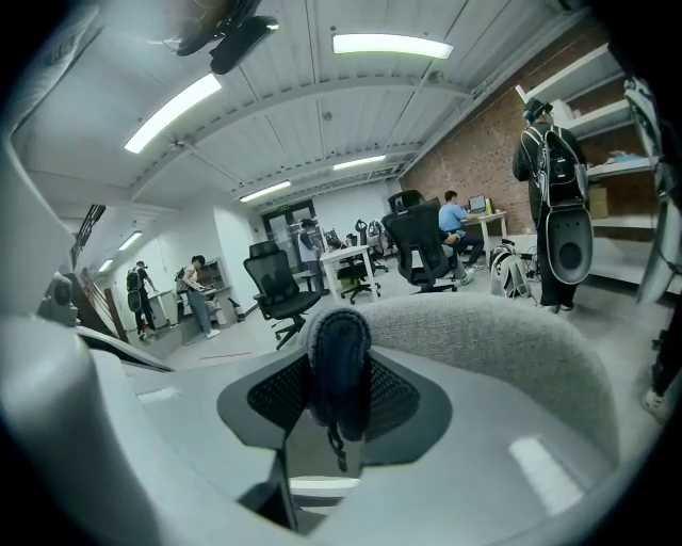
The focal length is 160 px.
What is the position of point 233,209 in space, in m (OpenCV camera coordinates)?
(-2.504, -1.406, 3.306)

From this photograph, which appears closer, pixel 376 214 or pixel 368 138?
pixel 368 138

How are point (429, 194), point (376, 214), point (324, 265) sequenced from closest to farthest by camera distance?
1. point (324, 265)
2. point (429, 194)
3. point (376, 214)

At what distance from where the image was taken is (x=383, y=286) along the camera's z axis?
8.317 feet

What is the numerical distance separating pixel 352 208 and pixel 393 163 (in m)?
1.732

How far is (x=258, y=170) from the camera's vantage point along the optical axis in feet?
9.157

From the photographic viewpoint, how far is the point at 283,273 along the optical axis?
5.819 ft

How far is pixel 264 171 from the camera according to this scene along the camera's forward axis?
9.564ft

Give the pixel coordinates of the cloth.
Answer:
(339, 363)

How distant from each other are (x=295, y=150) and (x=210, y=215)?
2.076 meters

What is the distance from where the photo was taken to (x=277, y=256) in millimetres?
1797

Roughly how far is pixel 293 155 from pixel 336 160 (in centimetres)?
96.1

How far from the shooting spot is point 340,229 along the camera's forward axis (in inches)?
183.55

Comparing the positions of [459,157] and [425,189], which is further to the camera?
[425,189]

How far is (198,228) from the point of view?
8.452ft

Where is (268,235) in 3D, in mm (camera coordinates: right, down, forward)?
(-2186, -1030, 4649)

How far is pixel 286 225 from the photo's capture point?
15.117 feet

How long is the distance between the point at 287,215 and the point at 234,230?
173.5 centimetres
